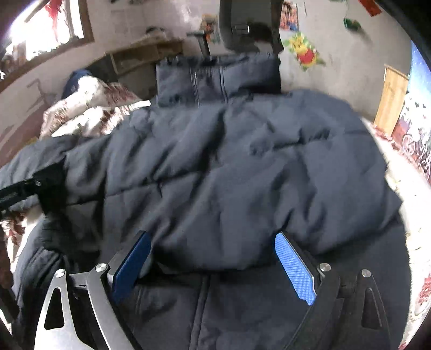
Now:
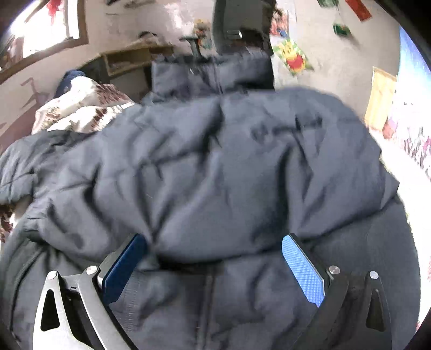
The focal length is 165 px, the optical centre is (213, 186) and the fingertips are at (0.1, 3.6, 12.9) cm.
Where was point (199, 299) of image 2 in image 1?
[194, 307]
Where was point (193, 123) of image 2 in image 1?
[194, 138]
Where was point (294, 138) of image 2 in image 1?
[296, 153]
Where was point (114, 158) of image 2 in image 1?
[117, 173]
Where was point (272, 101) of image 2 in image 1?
[276, 109]
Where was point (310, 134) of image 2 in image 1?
[314, 148]
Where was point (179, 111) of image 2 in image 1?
[181, 120]
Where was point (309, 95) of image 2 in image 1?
[316, 100]
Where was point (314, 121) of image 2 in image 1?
[318, 134]
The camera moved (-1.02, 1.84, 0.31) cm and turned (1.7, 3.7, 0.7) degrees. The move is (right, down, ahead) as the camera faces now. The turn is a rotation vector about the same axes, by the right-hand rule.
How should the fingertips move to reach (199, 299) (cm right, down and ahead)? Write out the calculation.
In image 1: (194, 307)
Lens distortion: too large to triangulate
Depth by eye ≈ 9.0 cm
Right of the camera ≈ -0.9 cm
Down from the camera ≈ 7.5 cm
From the fingertips = (right, down, depth) - fingertips = (-0.9, 7.5, 9.0) - (0.1, 3.6, 12.9) = (-1.0, 3.9, -3.9) cm
Is that point where the fingertips would close? no
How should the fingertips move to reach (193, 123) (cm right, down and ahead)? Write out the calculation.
In image 1: (194, 138)
Lens distortion: small
With the camera's turn undone = (194, 138) rotated by (-1.7, -3.7, -0.7) degrees = (183, 143)
Disparity in y = 143 - 123 = 20 px
Pixels from centre = 143 - 186 = -43 px
Depth = (focal length * move down - pixels from centre * move ahead) / disparity = (165 * 1.84 - (-43) * 0.31) / 20 = (303.6 - (-13.33)) / 20 = 316.93 / 20 = 15.8 cm
Right of the camera ≈ -2.0 cm
Down from the camera ≈ -6.4 cm
From the fingertips = (right, down, depth) - fingertips = (-2.0, -6.4, 15.8) - (0.1, 3.6, 12.9) = (-2.1, -10.0, 2.9) cm
Is that point where the fingertips would close? no
